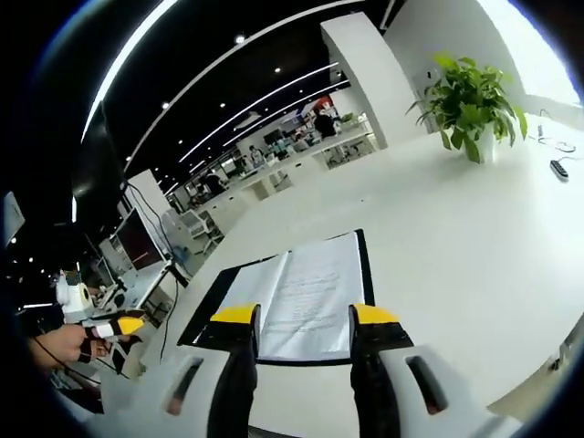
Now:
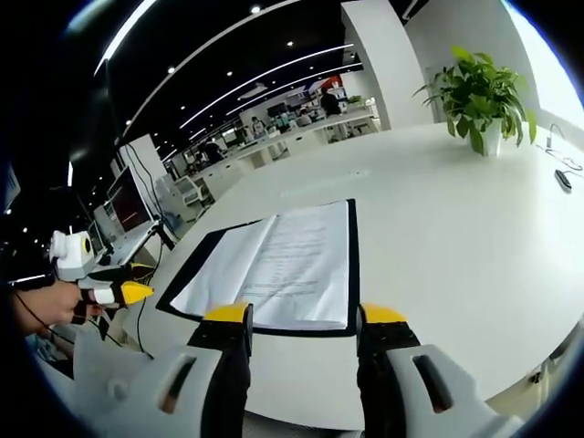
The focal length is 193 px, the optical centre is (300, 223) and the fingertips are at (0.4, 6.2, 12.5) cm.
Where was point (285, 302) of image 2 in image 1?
[309, 336]
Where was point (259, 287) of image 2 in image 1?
[282, 324]
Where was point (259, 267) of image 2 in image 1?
[279, 305]
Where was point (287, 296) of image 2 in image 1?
[310, 330]
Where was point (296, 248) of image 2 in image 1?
[312, 284]
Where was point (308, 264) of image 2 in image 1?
[326, 298]
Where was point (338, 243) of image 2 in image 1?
[351, 275]
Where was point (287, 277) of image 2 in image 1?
[308, 313]
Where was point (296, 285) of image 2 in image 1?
[317, 319]
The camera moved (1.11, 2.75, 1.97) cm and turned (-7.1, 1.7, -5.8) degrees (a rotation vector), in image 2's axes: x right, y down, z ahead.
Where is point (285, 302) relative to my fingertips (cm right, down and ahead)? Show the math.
In image 1: (309, 336)
Lens distortion: too large to triangulate
Depth by eye ≈ 25.2 cm
Right of the camera ≈ -2.1 cm
Down from the camera ≈ 11.1 cm
Offset = (right, down, depth) - fingertips = (-2.1, 11.1, 25.2) - (0.4, 6.2, 12.5) = (-2.5, 4.9, 12.7) cm
Would closing now pinch that exact spot? no
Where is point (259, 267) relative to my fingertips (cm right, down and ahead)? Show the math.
In image 1: (279, 305)
Lens distortion: small
With the camera's turn undone = (279, 305) rotated by (7.1, -1.7, 5.8) degrees = (268, 276)
Parallax in x = 268 - 259 = 9 px, too small to triangulate
Depth by eye ≈ 34.0 cm
Right of the camera ≈ -7.4 cm
Down from the camera ≈ 8.2 cm
Offset = (right, down, depth) - fingertips = (-7.4, 8.2, 34.0) - (0.4, 6.2, 12.5) = (-7.8, 2.0, 21.5) cm
Would closing now pinch that exact spot? no
